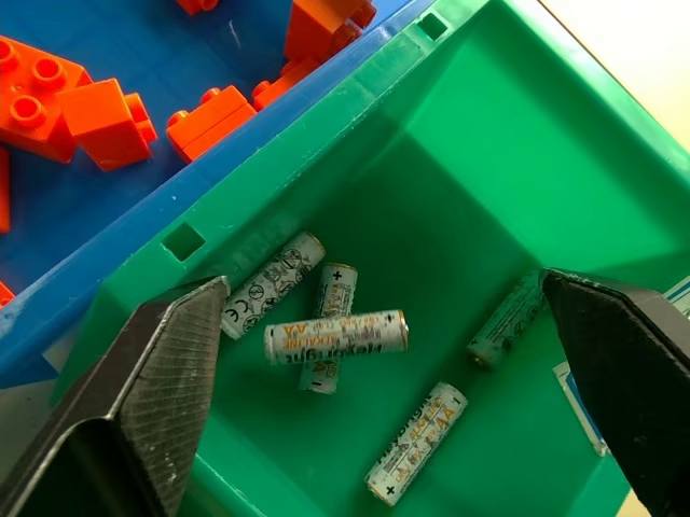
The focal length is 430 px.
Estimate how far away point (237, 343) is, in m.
0.166
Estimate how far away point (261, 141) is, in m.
0.117
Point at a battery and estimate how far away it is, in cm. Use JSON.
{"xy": [444, 404], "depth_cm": 16.4}
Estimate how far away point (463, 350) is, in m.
0.182
